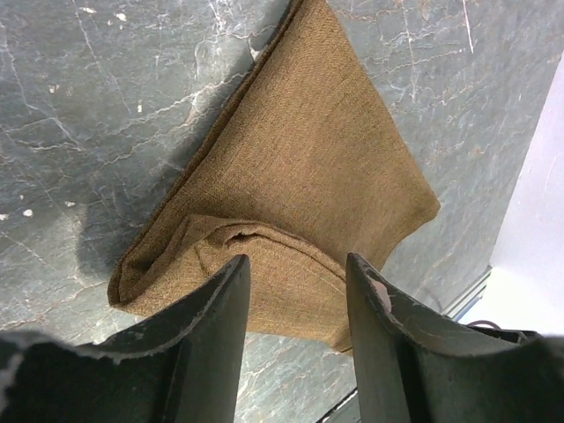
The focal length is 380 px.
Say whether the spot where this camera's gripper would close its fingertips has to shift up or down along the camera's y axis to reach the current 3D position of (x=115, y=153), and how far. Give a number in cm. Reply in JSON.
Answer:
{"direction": "up", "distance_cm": 4.2}

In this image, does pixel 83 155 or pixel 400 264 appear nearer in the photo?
pixel 83 155

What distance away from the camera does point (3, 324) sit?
14.8 cm

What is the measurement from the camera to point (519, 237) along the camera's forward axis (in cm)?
69.8

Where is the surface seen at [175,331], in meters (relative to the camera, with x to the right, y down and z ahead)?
(-0.021, 0.024, 0.077)

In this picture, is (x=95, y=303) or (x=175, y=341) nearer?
(x=175, y=341)

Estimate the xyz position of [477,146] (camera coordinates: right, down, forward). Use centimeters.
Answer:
(23.2, -7.7, 43.9)

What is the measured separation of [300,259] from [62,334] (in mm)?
125

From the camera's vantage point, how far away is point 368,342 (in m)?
0.088

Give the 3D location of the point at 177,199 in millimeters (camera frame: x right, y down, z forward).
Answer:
(-48, -5, 178)

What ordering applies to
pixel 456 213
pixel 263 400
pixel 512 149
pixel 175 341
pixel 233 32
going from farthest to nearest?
1. pixel 512 149
2. pixel 456 213
3. pixel 263 400
4. pixel 233 32
5. pixel 175 341

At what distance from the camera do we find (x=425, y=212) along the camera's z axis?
13.92 inches

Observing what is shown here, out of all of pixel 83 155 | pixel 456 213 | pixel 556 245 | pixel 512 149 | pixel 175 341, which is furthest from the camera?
pixel 556 245

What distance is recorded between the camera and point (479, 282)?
718 millimetres

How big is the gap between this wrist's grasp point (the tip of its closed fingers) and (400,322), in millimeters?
73

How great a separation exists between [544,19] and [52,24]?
0.538 m

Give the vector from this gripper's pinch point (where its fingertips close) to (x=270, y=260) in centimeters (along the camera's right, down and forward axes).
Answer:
(-1.2, 0.8, 6.3)

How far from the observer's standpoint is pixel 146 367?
4.7 cm

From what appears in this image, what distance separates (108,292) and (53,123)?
74 millimetres

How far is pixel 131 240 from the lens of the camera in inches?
6.80

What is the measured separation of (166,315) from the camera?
0.288ft

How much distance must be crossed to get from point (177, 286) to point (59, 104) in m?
0.090

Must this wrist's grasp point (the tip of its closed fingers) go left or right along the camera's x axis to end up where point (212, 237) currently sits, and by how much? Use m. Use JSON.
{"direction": "left", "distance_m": 0.038}

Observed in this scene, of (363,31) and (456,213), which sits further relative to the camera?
(456,213)

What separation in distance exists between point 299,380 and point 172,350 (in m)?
0.302

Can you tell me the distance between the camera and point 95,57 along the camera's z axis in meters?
0.137

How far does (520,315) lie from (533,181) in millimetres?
274
